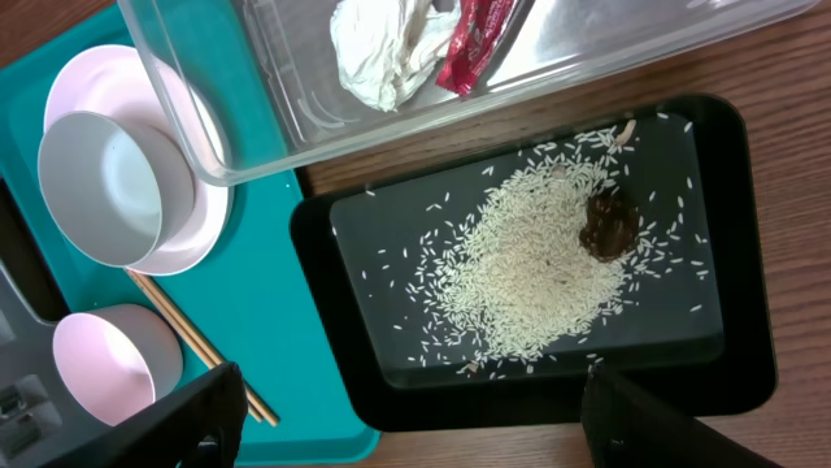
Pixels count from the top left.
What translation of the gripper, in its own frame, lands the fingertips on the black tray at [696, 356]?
Right: 190 mm, then down: 121 mm, then forward: 150 mm.
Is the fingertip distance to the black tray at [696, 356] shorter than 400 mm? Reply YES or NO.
YES.
